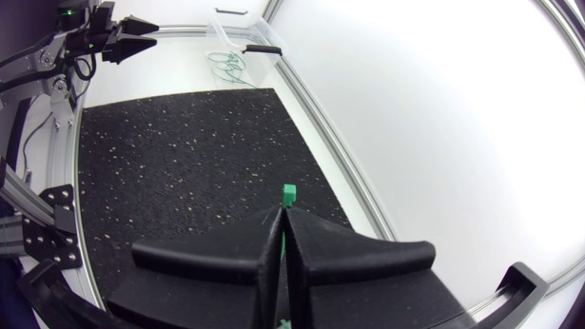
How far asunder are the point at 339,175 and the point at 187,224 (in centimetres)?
43.4

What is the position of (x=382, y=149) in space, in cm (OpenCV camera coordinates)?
(25.4, -3.9, 57.0)

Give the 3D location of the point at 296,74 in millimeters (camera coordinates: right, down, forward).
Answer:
(15, -328, 744)

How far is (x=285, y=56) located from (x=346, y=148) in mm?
446

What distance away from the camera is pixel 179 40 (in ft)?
2.046

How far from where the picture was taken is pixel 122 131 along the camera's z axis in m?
0.373

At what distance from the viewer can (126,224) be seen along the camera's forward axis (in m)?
0.300

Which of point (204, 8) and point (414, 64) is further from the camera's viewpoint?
point (204, 8)

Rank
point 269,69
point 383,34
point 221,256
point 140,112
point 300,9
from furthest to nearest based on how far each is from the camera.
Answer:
point 300,9, point 269,69, point 383,34, point 140,112, point 221,256

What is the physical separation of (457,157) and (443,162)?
38mm

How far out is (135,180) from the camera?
34.7cm

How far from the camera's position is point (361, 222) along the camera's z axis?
22.82 inches

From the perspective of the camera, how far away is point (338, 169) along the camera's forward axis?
64.1 centimetres

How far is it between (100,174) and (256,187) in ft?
1.145

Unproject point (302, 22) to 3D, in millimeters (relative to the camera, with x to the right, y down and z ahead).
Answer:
(42, -522, 673)

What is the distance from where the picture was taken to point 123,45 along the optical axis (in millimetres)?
239

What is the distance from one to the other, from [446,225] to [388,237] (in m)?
0.173

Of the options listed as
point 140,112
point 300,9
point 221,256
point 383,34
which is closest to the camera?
point 221,256

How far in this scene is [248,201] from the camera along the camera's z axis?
449mm

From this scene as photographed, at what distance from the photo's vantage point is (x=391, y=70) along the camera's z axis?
488 mm

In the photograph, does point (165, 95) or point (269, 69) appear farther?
point (269, 69)

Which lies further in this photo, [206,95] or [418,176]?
[206,95]

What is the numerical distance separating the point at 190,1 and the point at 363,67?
2.171 feet
